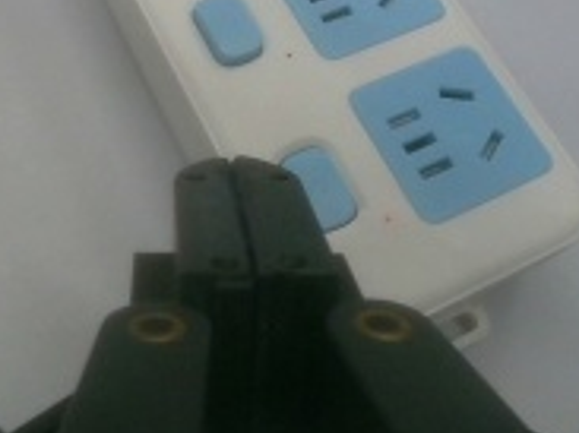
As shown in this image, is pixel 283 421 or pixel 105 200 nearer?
pixel 283 421

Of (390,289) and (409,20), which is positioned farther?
(409,20)

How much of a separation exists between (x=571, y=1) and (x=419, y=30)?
0.246 ft

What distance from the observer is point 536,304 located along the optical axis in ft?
0.587

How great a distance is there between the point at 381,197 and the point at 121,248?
61 millimetres

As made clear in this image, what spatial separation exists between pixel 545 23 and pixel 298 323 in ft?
0.524

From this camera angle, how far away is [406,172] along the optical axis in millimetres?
149

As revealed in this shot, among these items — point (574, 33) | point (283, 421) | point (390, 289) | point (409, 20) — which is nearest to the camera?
point (283, 421)

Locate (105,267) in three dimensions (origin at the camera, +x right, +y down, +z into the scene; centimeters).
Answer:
(-4.3, 1.2, 15.9)

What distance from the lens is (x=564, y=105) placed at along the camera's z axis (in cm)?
19.9

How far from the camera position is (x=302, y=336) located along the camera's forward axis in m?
0.082

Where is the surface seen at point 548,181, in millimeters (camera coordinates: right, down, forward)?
(53, -8, 155)

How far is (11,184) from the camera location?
16.0cm

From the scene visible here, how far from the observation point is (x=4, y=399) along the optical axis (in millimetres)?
145

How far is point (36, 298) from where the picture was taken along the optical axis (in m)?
0.153

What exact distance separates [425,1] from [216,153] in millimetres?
63

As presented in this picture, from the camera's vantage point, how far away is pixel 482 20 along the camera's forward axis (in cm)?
20.4

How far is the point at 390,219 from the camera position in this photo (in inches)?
5.71

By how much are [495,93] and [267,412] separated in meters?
0.103

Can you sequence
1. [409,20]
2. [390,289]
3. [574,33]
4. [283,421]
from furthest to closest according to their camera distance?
1. [574,33]
2. [409,20]
3. [390,289]
4. [283,421]

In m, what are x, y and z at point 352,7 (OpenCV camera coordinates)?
(0.014, -0.048, 0.160)

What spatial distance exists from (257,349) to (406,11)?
0.350 feet

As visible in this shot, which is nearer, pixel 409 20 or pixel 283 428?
pixel 283 428
